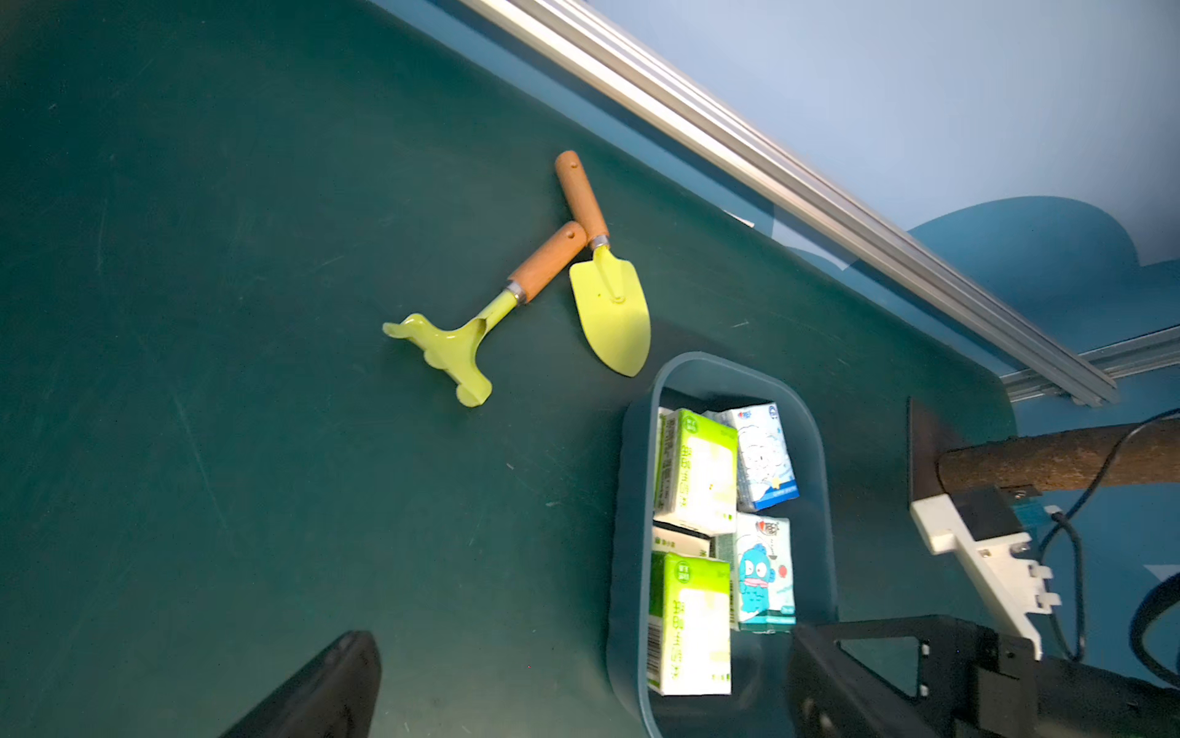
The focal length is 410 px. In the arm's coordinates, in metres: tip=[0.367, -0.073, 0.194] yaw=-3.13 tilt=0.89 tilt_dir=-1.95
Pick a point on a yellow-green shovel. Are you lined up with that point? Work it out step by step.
Yellow-green shovel: at (608, 293)
Spot straight below the gripper: (457, 575)
Gap right in the image ≈ 0.097 m
Gap up in the image ≈ 0.194 m
Image right, in the arm's axes = (cos(yaw), sin(yaw)) = (cos(-3.13), sin(-3.13)) = (-1.000, -0.012)
Image up, in the arm's axes = (-sin(yaw), cos(yaw)) = (0.012, -1.000)
Move = gap right × image right + gap up × image up = 0.097 × (-1.000, -0.012) + 0.194 × (0.012, -1.000) = (-0.095, -0.195) m
New position = tip + move = (0.367, -0.073) + (-0.095, -0.195) = (0.272, -0.268) m
Distance to move = √((-0.095)² + (-0.195)²) = 0.217 m
Lined up (within 0.02 m)? 0.217 ≥ 0.02, so no
